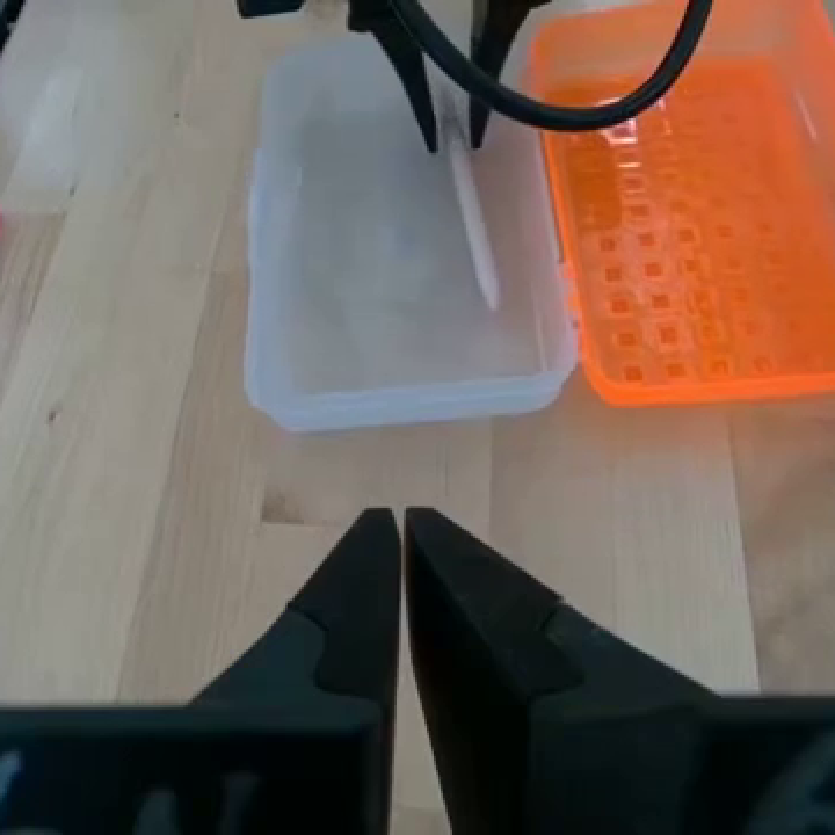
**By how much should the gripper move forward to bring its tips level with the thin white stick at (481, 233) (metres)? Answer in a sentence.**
The forward offset of the thin white stick at (481, 233) from the gripper's fingertips along the approach axis is 0.27 metres.

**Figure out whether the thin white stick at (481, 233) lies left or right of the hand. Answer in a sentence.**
To line up with the thin white stick at (481, 233), the gripper must shift right.

